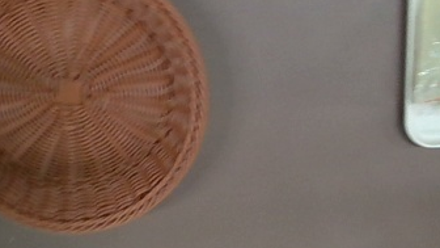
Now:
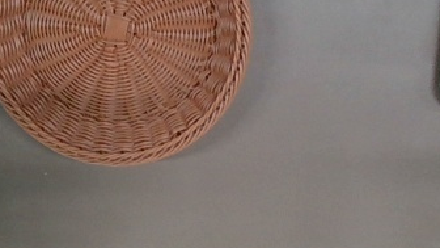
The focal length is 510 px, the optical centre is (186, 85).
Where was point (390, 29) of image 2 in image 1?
[350, 70]
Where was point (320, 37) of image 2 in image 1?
[279, 83]
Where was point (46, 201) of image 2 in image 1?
out of view
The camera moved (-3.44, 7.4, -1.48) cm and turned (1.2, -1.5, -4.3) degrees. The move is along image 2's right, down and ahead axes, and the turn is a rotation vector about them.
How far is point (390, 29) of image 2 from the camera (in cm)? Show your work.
In image 1: (350, 70)
Lens distortion: small
Without the rotation = (350, 70) rotated by (-1.2, 1.5, 4.3) degrees = (365, 94)
Parallax in y = 94 - 29 = 65 px
Pixels from centre = 94 - 85 = 9 px
Depth = (focal length · move down - pixels from centre · move ahead) / parallax = (510 · 7.4 - 9 · (-1.48)) / 65 = (3774 - (-13.32)) / 65 = 3787.32 / 65 = 58.3 cm
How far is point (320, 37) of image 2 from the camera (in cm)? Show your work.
In image 1: (279, 83)
Lens distortion: small
Without the rotation = (279, 83) rotated by (-1.2, 1.5, 4.3) degrees = (292, 101)
Parallax in y = 101 - 37 = 64 px
Pixels from centre = 101 - 85 = 16 px
Depth = (focal length · move down - pixels from centre · move ahead) / parallax = (510 · 7.4 - 16 · (-1.48)) / 64 = (3774 - (-23.68)) / 64 = 3797.68 / 64 = 59.3 cm
